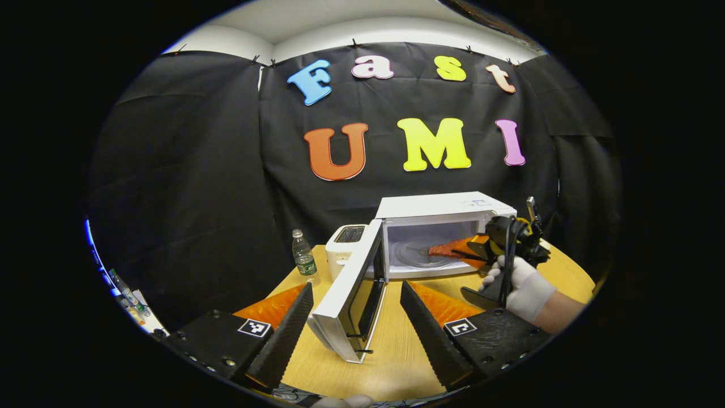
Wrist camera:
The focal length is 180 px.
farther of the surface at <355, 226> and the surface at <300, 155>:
The surface at <300, 155>.
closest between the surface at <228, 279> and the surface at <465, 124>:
The surface at <228, 279>.
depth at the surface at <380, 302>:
42.4 cm.
